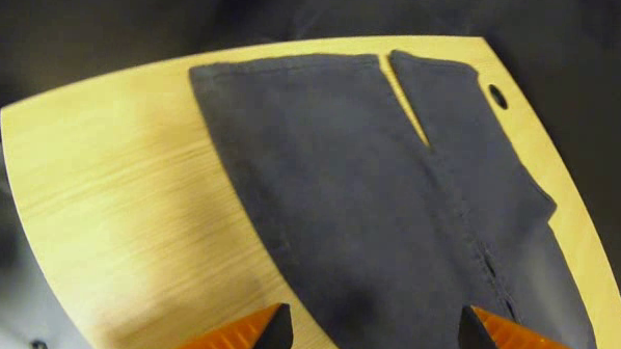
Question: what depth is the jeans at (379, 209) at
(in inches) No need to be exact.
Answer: 11in

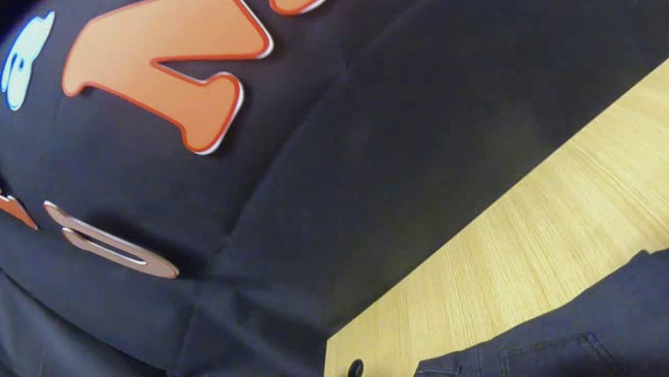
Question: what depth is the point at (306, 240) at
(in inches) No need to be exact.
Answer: 19in

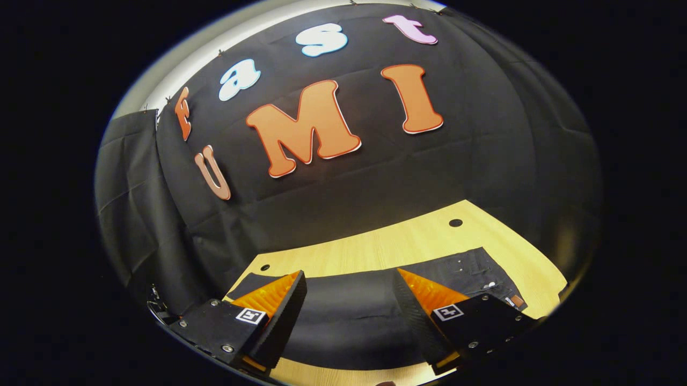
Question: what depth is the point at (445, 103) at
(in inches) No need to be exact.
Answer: 19in

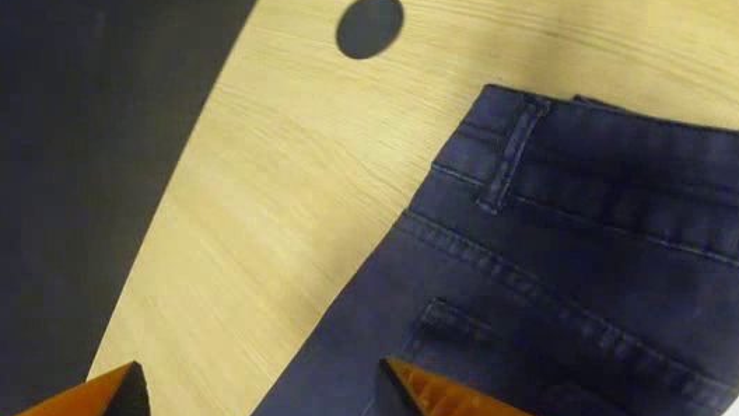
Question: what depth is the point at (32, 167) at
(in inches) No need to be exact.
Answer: 10in

